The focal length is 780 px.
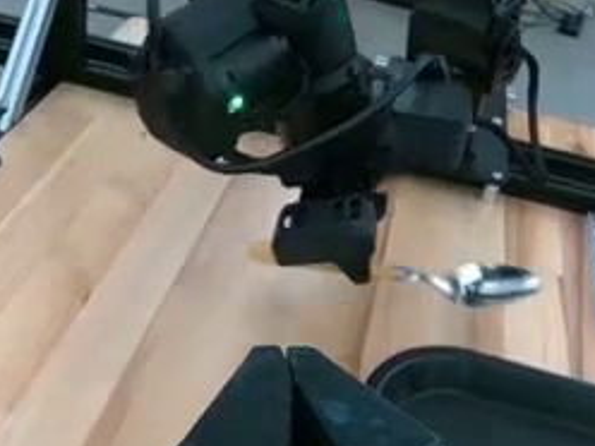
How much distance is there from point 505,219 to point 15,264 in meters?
0.422

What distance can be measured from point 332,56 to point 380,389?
0.205 metres

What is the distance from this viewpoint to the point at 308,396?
0.290 feet

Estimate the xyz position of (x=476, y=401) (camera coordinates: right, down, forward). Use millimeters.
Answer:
(116, 118, 521)

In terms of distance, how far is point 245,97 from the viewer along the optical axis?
1.264ft

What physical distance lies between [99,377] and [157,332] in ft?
0.183

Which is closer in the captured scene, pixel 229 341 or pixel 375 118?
pixel 375 118

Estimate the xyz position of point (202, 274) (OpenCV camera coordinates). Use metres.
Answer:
(-0.072, 0.039, 0.575)

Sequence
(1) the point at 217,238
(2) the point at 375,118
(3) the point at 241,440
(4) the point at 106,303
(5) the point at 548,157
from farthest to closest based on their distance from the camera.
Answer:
(5) the point at 548,157
(1) the point at 217,238
(4) the point at 106,303
(2) the point at 375,118
(3) the point at 241,440

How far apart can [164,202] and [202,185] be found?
4.4cm

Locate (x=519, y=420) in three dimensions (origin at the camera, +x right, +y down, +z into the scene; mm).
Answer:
(142, 129, 515)

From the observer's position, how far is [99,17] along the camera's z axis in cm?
110.5

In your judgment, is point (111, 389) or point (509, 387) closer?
point (111, 389)

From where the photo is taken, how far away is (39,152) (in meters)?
0.667

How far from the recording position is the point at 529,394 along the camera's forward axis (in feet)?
1.708

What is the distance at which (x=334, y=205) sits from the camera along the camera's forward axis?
454 mm

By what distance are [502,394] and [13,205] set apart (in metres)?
0.390

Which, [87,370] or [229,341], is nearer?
[87,370]

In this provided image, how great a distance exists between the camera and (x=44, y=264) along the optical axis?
54.9cm

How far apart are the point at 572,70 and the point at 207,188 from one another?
3101 millimetres

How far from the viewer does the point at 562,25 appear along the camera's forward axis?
3855 millimetres

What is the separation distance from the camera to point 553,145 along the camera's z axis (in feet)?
2.687

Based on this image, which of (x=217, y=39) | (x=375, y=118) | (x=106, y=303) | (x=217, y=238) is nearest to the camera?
(x=217, y=39)
